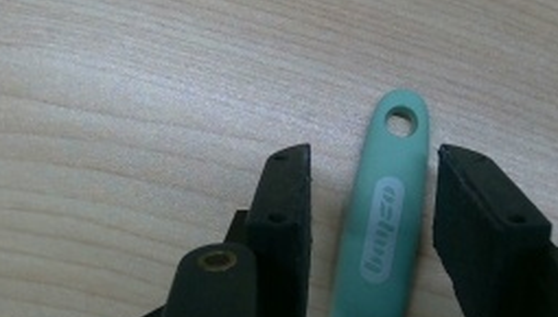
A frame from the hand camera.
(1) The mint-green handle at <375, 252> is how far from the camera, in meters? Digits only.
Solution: 0.110
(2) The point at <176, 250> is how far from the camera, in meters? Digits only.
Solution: 0.124
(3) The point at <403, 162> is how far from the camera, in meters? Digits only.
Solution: 0.112
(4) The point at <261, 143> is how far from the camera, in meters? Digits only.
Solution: 0.124
